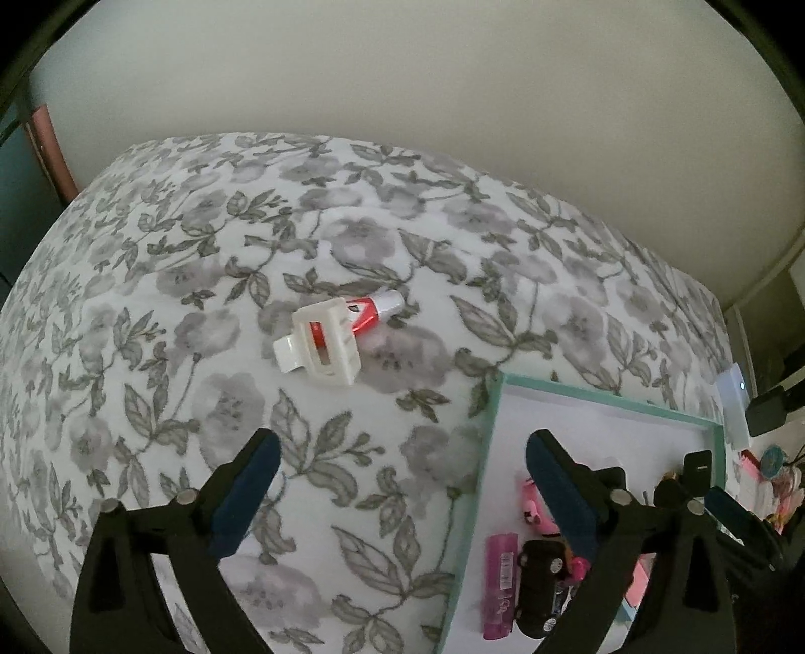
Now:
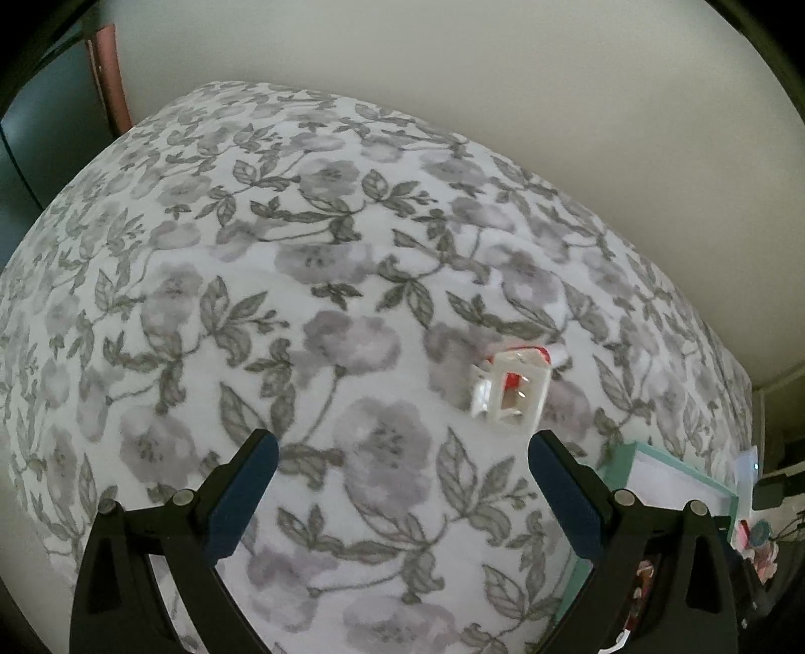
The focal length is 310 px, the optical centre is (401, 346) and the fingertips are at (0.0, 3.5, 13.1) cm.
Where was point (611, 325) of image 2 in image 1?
[468, 261]
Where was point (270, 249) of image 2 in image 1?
[153, 277]
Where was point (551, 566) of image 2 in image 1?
[426, 533]
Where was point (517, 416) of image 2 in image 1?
[334, 366]
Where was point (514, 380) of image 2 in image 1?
[318, 330]
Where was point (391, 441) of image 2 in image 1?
[232, 407]
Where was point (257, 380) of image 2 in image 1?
[145, 376]
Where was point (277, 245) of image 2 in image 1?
[157, 272]
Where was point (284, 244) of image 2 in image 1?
[163, 270]
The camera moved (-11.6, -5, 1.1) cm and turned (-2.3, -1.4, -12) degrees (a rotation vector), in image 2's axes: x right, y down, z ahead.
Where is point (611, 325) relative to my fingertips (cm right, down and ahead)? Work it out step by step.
Same point in image 1: (468, 261)
Lens distortion: too large to triangulate
Depth by eye ≈ 23.7 cm
Right of the camera ≈ 19.3 cm
Down from the camera ≈ -1.9 cm
From the fingertips = (right, down, depth) − fingertips = (19.3, -1.9, 23.7) − (0.0, 3.5, 13.1) = (19.3, -5.4, 10.6) cm
Between the fingers? no
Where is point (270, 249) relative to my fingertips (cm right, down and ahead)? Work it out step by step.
Same point in image 1: (153, 277)
Lens distortion: too large to triangulate
Depth by eye ≈ 21.4 cm
Right of the camera ≈ -10.0 cm
Down from the camera ≈ -7.4 cm
From the fingertips = (right, down, depth) − fingertips = (-10.0, -7.4, 21.4) − (0.0, 3.5, 13.1) = (-10.0, -10.9, 8.3) cm
Between the fingers? no
